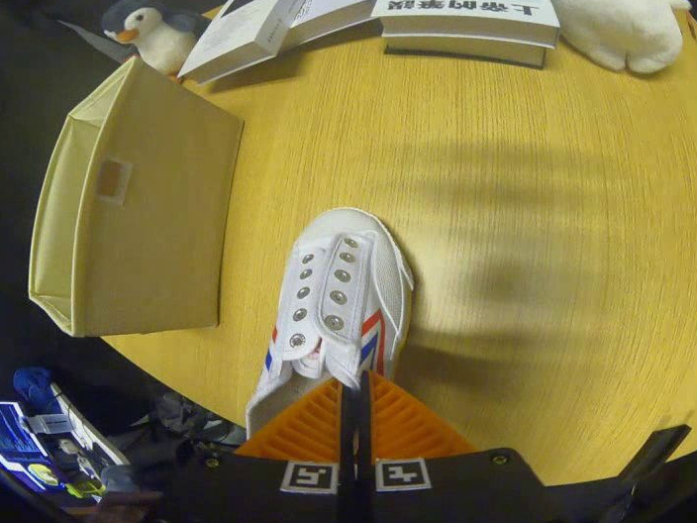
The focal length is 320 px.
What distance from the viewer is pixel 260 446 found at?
8.5cm

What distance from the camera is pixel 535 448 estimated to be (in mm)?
192

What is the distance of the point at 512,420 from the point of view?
8.09 inches

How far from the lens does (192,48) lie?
14.24 inches

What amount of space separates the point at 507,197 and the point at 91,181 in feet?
1.04

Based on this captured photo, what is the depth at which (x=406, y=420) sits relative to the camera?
101 mm

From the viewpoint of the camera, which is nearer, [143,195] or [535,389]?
[535,389]

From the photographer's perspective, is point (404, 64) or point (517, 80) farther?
point (404, 64)

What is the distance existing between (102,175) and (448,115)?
293 millimetres

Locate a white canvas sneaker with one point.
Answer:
[339,299]

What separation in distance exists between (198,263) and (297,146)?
17.1 centimetres

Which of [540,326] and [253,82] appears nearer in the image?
[540,326]

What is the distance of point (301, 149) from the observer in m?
0.31

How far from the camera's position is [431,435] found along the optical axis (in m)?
0.09

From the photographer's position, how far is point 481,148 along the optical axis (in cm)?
23.5

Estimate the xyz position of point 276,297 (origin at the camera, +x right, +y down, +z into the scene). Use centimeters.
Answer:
(-6.9, 4.0, 30.7)

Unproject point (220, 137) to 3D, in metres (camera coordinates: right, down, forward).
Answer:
(-0.142, -0.155, 0.313)

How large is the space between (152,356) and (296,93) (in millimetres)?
451
